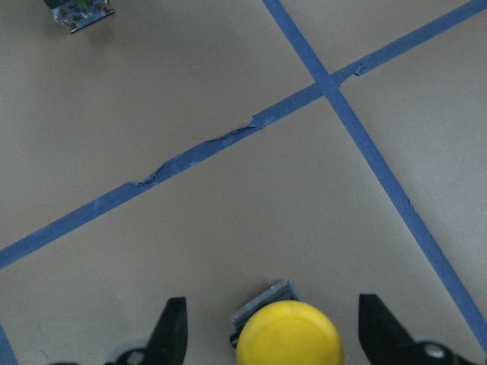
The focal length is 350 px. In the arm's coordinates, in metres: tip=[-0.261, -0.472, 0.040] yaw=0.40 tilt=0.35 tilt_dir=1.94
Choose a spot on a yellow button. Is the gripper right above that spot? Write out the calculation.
Yellow button: pixel (288, 332)
Going straight down, the gripper lands at: (271, 309)
Offset right in the image ≈ 0.003 m
Offset up in the image ≈ -0.006 m
Image right, in the arm's axes = (cos(yaw), sin(yaw)) = (cos(0.40), sin(0.40)) = (0.921, 0.389)
Image up, in the arm's axes = (-sin(yaw), cos(yaw)) = (-0.389, 0.921)
Move = offset right * image right + offset up * image up = 0.003 * (0.921, 0.389) + (-0.006) * (-0.389, 0.921) = (0.005, -0.004) m
Goal = tip + move = (-0.261, -0.472) + (0.005, -0.004) = (-0.256, -0.476) m
Length of the move = sqrt(0.005^2 + (-0.004)^2) = 0.006 m
Lined up (within 0.02 m)? 0.006 < 0.02, so yes
